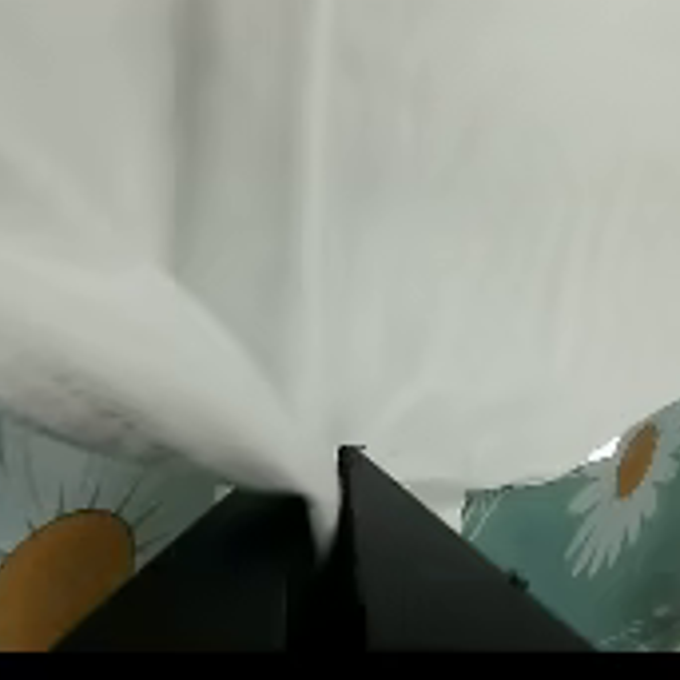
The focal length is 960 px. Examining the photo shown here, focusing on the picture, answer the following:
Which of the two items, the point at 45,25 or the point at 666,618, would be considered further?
the point at 666,618

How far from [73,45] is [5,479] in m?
0.089

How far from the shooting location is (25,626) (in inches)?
8.51

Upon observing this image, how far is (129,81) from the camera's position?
0.618 feet

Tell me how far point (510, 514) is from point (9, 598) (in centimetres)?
22.0

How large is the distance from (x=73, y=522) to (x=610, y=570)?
0.343 m

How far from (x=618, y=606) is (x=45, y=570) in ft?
1.253

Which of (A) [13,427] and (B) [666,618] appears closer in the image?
(A) [13,427]

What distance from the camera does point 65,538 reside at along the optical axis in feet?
0.707

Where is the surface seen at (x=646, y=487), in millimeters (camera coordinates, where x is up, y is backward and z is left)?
(-74, -480, -153)

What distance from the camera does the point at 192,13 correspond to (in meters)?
0.193

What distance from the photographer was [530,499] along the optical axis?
0.387 meters

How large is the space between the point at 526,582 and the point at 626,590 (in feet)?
0.417

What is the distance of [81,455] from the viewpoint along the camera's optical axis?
21.0 centimetres

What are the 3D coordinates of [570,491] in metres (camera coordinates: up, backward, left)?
(-0.065, -0.413, -0.099)

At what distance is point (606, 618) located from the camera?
0.509 metres

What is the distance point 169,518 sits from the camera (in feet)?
0.780

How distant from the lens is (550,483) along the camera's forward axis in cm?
39.6

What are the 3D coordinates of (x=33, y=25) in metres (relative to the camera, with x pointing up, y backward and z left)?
(0.057, -0.171, 0.055)
